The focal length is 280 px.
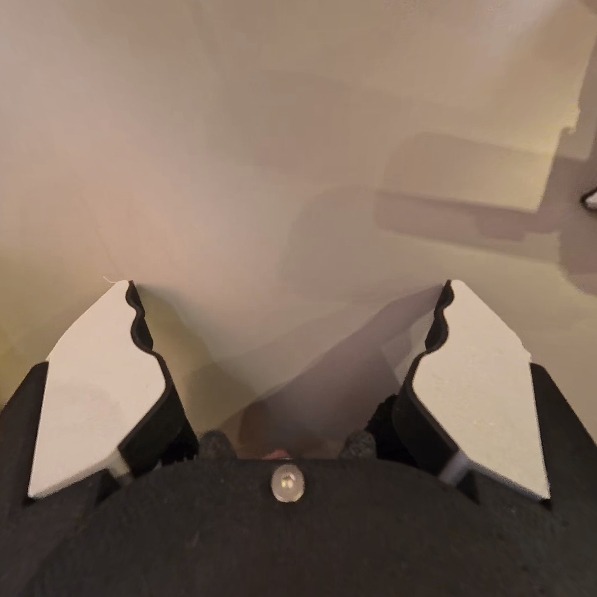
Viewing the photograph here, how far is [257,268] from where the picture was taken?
13.3 cm

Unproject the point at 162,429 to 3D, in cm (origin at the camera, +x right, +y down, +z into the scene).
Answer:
(-3.3, 3.2, 6.8)

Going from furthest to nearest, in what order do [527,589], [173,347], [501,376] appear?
[173,347]
[501,376]
[527,589]

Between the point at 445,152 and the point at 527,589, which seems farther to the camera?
the point at 445,152

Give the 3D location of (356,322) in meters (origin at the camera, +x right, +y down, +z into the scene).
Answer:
(0.027, 0.011, 0.134)

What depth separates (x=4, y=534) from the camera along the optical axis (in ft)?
0.151

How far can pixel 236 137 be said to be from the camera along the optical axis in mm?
136

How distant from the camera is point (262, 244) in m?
0.134

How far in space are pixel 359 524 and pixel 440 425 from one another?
29 millimetres

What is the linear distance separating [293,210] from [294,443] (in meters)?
0.110

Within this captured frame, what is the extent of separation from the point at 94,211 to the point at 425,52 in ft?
0.606

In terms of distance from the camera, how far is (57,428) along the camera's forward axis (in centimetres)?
6.0

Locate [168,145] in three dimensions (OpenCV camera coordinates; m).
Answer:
(-0.065, -0.077, 0.134)

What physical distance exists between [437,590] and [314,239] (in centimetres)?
11.8

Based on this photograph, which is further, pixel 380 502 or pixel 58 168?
pixel 58 168

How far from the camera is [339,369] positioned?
5.21 inches

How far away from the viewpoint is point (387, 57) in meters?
0.140

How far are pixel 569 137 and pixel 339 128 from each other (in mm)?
114

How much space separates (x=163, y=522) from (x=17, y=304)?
14.4cm

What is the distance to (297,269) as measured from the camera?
0.439 ft

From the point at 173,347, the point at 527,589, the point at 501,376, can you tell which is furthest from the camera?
the point at 173,347

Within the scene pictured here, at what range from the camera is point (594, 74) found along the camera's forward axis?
14.2cm
